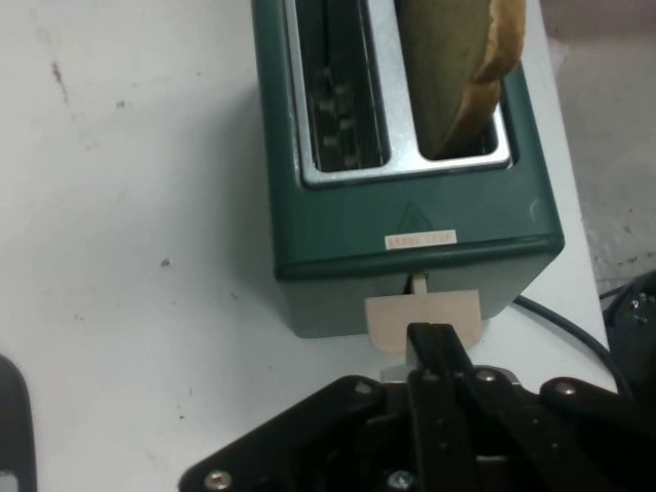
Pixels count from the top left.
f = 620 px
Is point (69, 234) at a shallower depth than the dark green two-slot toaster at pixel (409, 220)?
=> no
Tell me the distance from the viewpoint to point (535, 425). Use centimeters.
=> 11.1 centimeters
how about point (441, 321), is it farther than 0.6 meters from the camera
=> no
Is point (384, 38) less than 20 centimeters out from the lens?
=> no
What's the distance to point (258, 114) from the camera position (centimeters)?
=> 47.1 centimeters
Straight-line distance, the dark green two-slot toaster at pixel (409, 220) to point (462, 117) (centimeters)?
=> 5.7 centimeters
